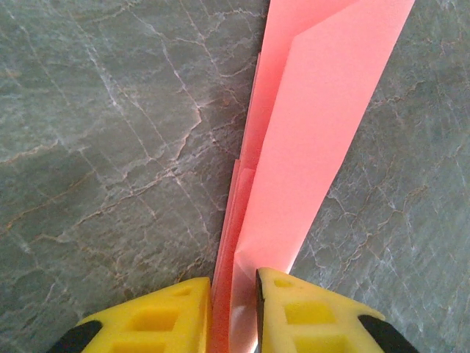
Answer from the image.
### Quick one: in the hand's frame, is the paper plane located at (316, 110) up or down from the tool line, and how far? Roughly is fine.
Up 5 centimetres.

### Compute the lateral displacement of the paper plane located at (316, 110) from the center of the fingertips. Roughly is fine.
Right 3 centimetres.

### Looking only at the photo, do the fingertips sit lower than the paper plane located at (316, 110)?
Yes.

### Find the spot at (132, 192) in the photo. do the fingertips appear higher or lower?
Lower.

